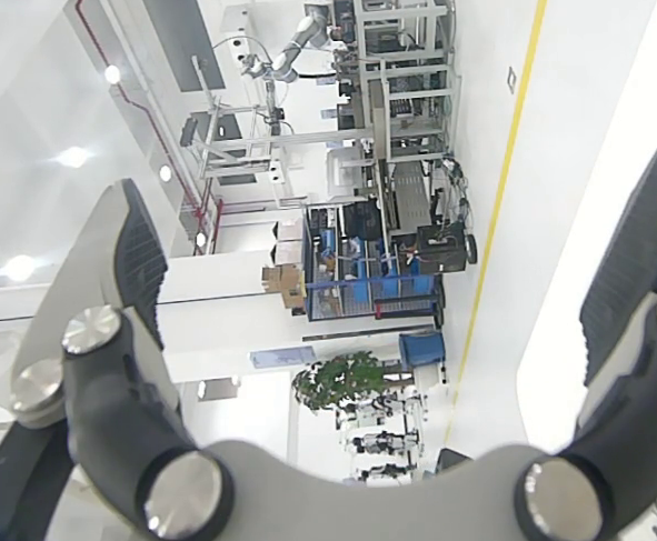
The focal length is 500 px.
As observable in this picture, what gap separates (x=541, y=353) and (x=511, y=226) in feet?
8.127

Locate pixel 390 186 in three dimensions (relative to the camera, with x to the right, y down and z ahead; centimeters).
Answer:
(61.7, -84.6, 470.2)

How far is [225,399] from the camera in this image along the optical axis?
814.0 cm

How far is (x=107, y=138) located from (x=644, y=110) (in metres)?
7.172

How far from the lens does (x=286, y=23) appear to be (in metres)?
5.882

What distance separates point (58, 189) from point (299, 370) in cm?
372.6

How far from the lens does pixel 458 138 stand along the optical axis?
4.150 metres

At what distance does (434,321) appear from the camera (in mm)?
6089

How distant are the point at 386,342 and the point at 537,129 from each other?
13.940 feet

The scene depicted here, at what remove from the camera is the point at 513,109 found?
2.667 m

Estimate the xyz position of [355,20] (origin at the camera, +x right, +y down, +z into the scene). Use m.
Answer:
(0.225, -2.129, 3.847)

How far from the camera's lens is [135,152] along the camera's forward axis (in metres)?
7.003

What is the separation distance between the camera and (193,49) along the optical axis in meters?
6.521

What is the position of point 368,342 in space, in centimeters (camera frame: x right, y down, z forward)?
(52.4, 78.0, 633.0)

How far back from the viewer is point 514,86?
2.563 metres

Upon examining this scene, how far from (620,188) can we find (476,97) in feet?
10.874

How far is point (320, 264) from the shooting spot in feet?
19.182

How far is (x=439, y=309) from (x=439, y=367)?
0.762 meters
